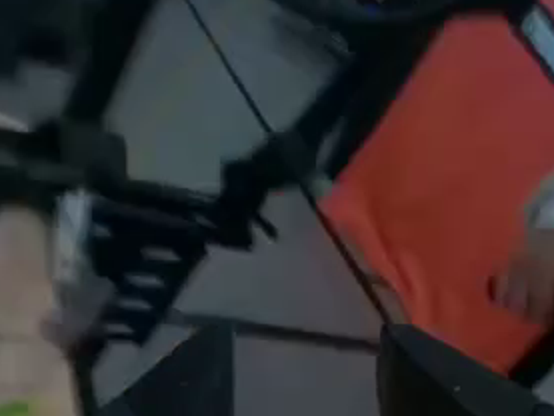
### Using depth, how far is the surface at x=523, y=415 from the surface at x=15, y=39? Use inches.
6.6 in or so.

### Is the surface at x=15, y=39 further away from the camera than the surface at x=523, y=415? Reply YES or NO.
YES

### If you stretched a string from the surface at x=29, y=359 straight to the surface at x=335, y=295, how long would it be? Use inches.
Somewhere around 85.5 in.

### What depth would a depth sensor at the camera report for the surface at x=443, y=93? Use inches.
Around 119.5 in.

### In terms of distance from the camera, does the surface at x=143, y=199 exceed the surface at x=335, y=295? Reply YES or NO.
NO

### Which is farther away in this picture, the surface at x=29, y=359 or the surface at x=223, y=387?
The surface at x=29, y=359 is farther.

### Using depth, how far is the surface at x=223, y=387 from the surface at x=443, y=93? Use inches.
I'd say 122.0 in.

